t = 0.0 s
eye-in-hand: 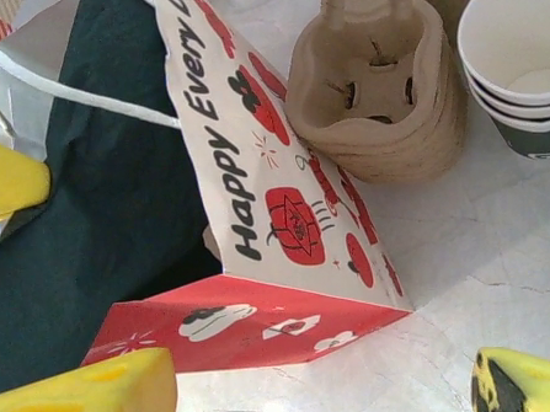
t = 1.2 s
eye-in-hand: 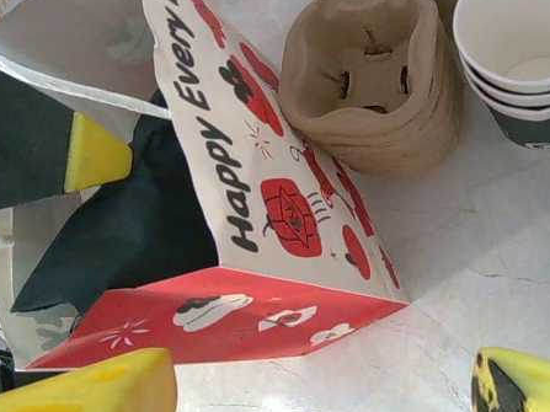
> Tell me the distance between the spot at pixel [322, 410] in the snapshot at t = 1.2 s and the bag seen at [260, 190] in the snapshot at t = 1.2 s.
263mm
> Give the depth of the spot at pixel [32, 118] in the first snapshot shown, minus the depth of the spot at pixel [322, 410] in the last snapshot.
-108mm
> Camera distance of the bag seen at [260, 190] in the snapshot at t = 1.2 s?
224mm
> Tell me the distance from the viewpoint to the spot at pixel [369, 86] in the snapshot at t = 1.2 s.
342mm
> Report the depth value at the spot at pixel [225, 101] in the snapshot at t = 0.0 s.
252mm
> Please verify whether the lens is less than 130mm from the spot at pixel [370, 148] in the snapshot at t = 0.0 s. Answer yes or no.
no
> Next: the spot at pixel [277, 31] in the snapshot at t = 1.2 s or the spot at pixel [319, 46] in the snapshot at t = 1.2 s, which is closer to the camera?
the spot at pixel [319, 46] in the snapshot at t = 1.2 s
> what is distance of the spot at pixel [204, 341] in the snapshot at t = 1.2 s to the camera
276mm
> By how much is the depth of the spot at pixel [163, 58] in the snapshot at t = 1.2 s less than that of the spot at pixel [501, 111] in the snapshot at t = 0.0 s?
62mm
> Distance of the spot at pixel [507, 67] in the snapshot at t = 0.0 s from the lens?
336mm
